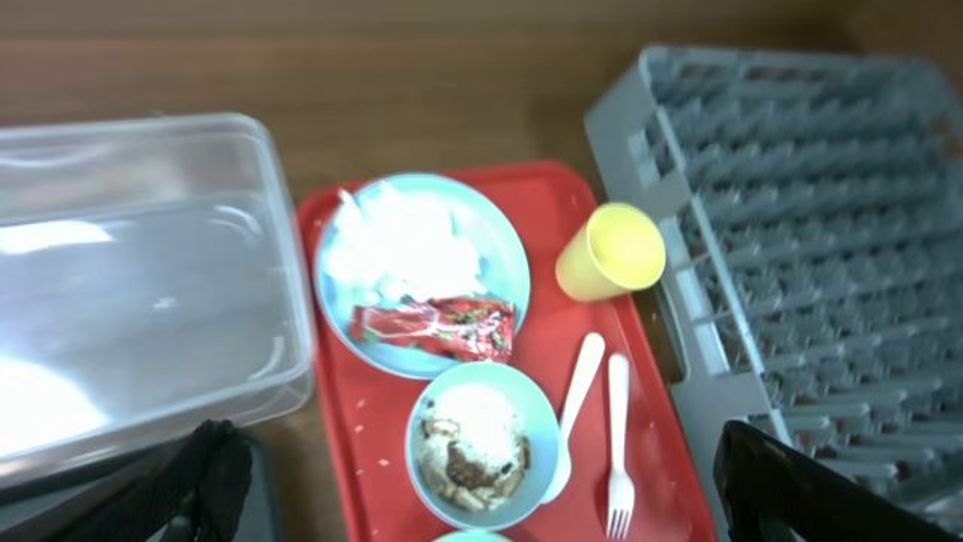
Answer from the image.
Compared with the jaws, is the pale blue bowl seen at [497, 375] on the left or the right?
=> right
how far in front of the tool tip is the red shiny snack wrapper, along the approach
(Unit: cm)
=> roughly 27 centimetres
Is the closest approach of the TCP's axis to the pale blue plate seen at [483, 223] within 4 centimetres? (yes/no)
=> no
In a straight line, how far is the white spoon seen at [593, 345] from the fingertips? (Unit: cm)
=> roughly 38 centimetres
